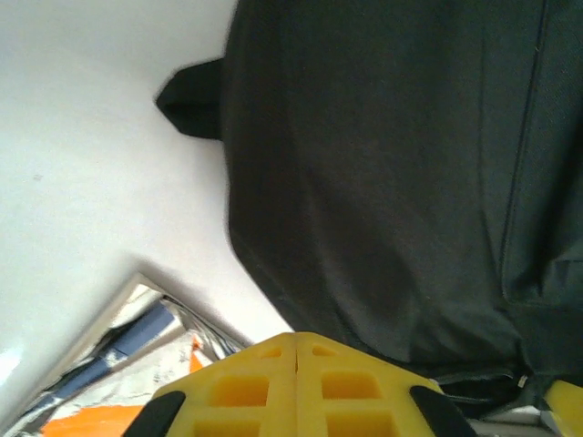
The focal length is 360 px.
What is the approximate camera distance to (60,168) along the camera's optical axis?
18.7cm

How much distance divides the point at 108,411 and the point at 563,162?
27.8 centimetres

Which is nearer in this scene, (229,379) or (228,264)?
(229,379)

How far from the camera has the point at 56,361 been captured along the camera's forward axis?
0.19 metres

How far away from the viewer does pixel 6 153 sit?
0.589 feet

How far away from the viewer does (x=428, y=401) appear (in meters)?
0.06

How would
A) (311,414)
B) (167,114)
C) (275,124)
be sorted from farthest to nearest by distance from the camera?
1. (167,114)
2. (275,124)
3. (311,414)

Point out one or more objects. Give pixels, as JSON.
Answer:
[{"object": "student bag", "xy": [392, 182]}]

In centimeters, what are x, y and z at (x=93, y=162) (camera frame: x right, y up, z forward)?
(-10.7, 3.0, 19.2)

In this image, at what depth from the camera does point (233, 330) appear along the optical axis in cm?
22.1

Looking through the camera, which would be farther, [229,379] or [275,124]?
[275,124]

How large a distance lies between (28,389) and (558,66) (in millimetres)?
319

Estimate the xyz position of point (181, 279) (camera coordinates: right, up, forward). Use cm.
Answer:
(-6.5, -3.6, 20.9)

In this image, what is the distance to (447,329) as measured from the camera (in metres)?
0.21

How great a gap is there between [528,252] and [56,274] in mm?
262

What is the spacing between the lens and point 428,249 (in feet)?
0.62

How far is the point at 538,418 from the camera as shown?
31.0 cm

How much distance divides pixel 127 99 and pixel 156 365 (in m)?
0.14
